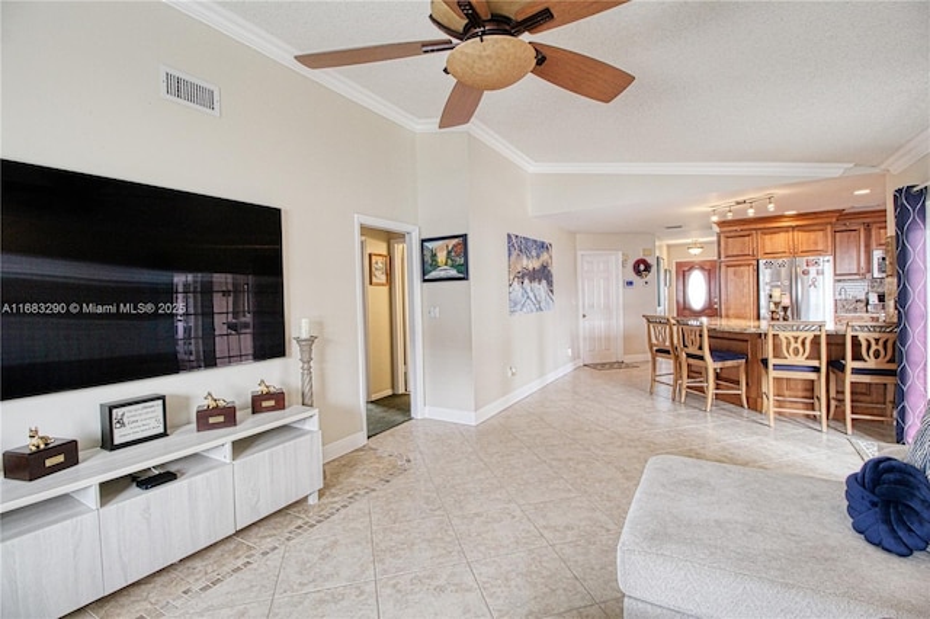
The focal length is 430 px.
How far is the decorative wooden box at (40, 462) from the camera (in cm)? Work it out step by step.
Edges: (2, 469), (78, 452)
Actual span ≈ 31.5 cm
Apparent span = √((78 − 2)² + (469 − 452)²) = 78 px
Distance = focal length × actual span ÷ apparent span = 430 × 31.5 ÷ 78 = 173.7 cm
